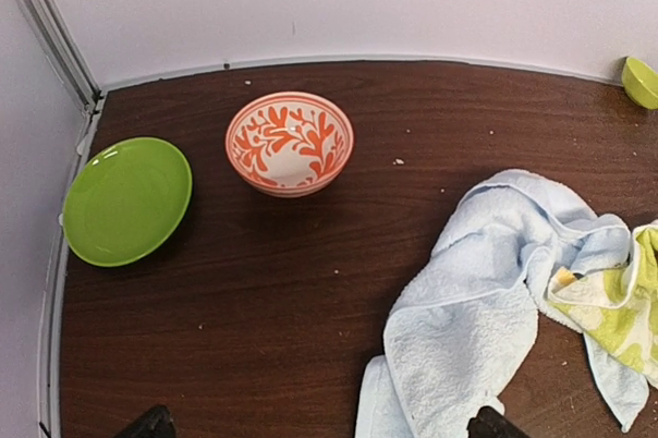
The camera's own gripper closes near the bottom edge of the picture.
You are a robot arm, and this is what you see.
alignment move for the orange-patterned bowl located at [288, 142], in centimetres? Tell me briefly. 3.5 cm to the left and 2.9 cm up, roughly.
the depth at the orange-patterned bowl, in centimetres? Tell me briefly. Depth: 36.4 cm.
